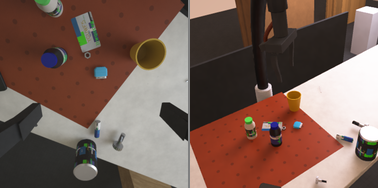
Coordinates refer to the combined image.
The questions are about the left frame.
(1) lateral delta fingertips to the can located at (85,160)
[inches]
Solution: Estimate: 1.3 in to the left.
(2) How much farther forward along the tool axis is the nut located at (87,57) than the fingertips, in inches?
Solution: Around 10.3 in to go.
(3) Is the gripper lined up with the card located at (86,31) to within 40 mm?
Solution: no
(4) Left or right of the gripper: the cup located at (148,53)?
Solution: My answer: right.
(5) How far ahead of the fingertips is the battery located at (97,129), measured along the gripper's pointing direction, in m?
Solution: Roughly 0.263 m.
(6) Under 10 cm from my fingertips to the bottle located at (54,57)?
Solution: no
